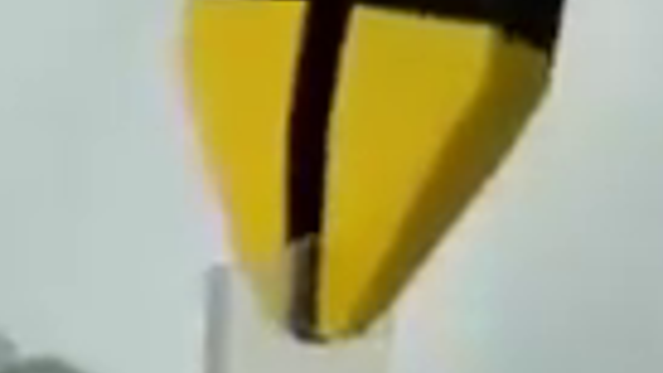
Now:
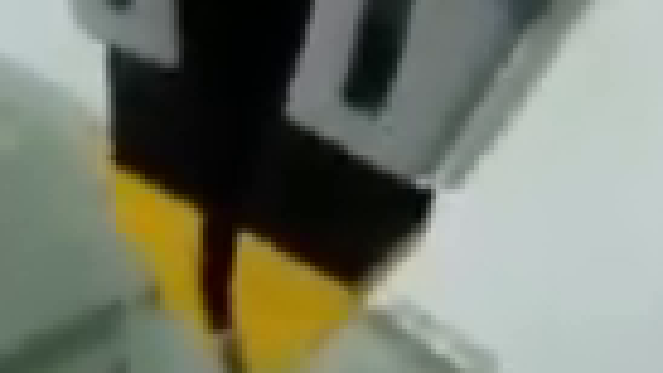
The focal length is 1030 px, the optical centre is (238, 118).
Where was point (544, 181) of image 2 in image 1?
hidden
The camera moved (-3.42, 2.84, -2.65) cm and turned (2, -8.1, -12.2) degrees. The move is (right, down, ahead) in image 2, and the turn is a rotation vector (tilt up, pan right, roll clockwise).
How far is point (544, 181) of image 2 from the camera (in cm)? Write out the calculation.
Match in image 1: hidden, so can't triangulate
Depth ≈ 43.3 cm
